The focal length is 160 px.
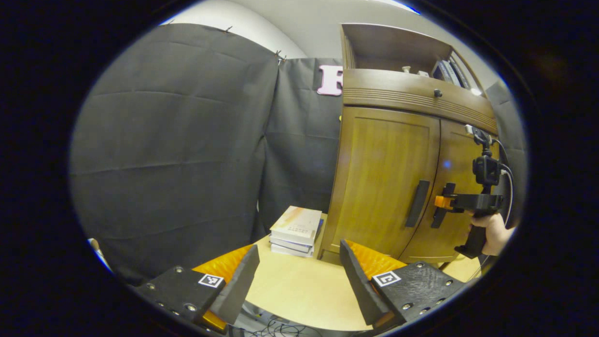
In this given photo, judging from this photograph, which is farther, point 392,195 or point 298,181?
point 298,181

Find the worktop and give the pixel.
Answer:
(298, 292)

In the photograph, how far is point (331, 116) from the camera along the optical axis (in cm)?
101.7

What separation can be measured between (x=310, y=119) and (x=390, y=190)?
874 millimetres

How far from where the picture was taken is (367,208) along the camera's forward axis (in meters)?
0.358

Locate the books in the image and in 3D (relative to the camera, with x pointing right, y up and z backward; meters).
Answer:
(297, 230), at (-0.009, -0.269, -0.552)

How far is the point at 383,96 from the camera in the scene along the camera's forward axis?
0.308 metres

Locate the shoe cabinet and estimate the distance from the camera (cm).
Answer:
[384,176], 33.2 cm

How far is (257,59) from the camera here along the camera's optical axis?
95.5cm

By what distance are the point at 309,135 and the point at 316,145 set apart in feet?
0.307

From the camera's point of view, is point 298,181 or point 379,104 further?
point 298,181

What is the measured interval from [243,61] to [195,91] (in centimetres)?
49.5

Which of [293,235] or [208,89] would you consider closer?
[293,235]

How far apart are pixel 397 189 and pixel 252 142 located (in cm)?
98.8

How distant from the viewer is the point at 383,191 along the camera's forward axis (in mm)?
336

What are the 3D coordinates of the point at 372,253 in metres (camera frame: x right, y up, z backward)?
(0.066, -0.086, -0.107)

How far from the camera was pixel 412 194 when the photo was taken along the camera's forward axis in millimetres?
309

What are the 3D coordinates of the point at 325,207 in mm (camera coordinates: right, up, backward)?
(185, -319, -1072)

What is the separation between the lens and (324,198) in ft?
3.495

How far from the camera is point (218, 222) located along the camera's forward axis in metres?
0.928
